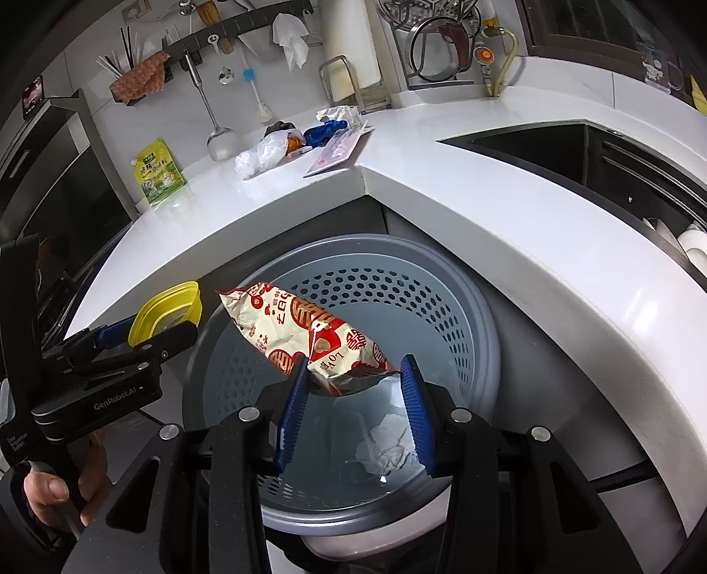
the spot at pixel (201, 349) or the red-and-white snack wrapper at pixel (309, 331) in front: the red-and-white snack wrapper at pixel (309, 331)
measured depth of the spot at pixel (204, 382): 22.7 cm
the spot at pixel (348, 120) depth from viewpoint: 36.2 cm
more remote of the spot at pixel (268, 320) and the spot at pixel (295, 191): the spot at pixel (295, 191)
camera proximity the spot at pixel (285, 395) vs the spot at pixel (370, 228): the spot at pixel (285, 395)
